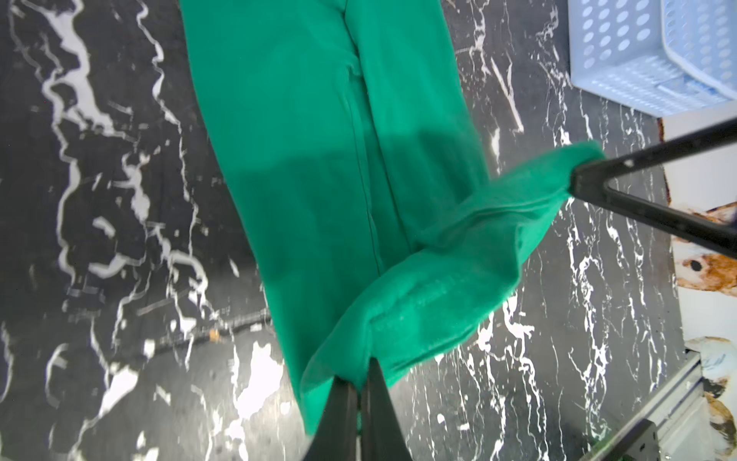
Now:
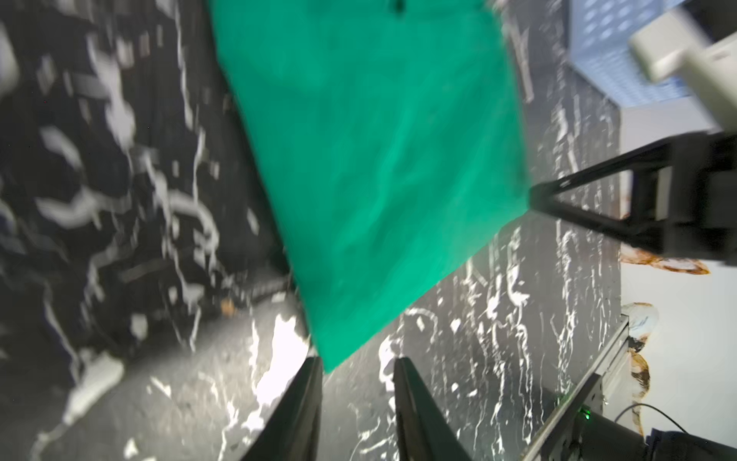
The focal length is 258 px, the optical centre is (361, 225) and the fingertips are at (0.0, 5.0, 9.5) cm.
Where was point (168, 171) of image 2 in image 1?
[171, 236]
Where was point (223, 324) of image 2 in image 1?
[210, 348]
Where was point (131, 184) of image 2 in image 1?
[146, 246]
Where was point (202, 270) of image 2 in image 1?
[195, 306]
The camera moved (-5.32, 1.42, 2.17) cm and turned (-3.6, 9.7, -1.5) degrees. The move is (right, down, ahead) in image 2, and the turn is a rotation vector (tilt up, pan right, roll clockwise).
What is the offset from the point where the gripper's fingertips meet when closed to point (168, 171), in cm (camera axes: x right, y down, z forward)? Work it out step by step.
In image 1: (171, 236)
Lens distortion: small
Without the rotation = (171, 236) rotated by (3.6, -9.7, 1.5) degrees = (93, 214)
Disparity in x = 93 − 168 = -75 px
Pixels from centre = 93 − 361 = -268 px
Depth = (focal length × move right − pixels from centre × move ahead) ÷ disparity = (258 × (-5.32) − (-268) × 2.17) ÷ (-75) = (-1372.56 − (-581.56)) ÷ (-75) = -791 ÷ (-75) = 10.5 cm
Right of the camera ≈ -7.9 cm
Down from the camera ≈ -2.0 cm
From the fingertips = (right, down, depth) − fingertips = (-7.9, -2.0, 10.5) − (0.0, 5.0, 9.5) = (-7.9, -7.0, 1.0) cm
Between the fingers? no
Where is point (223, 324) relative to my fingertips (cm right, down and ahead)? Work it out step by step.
In image 1: (210, 348)
Lens distortion: small
Without the rotation = (210, 348) rotated by (3.6, -9.7, 1.5) degrees = (147, 338)
Disparity in x = 147 − 223 = -76 px
Pixels from centre = 147 − 361 = -214 px
Depth = (focal length × move right − pixels from centre × move ahead) ÷ disparity = (258 × (-5.32) − (-214) × 2.17) ÷ (-76) = (-1372.56 − (-464.38)) ÷ (-76) = -908.18 ÷ (-76) = 11.9 cm
Right of the camera ≈ -6.4 cm
Down from the camera ≈ 4.3 cm
From the fingertips = (right, down, depth) − fingertips = (-6.4, 4.3, 11.9) − (0.0, 5.0, 9.5) = (-6.4, -0.7, 2.4) cm
Between the fingers? no
